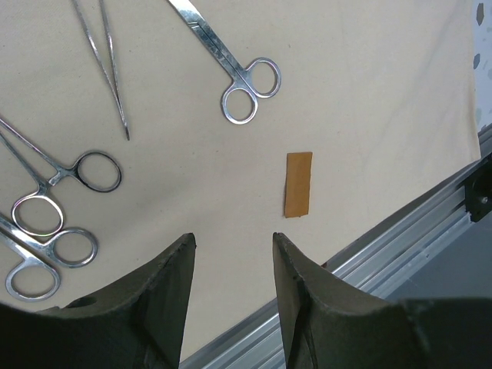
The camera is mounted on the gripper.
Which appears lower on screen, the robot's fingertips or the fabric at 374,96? the robot's fingertips
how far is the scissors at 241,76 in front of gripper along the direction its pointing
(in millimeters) 116 mm
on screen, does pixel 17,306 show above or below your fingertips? below
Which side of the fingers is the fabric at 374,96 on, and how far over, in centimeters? right by 12.0 cm
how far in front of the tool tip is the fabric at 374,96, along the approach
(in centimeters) 15.6 cm
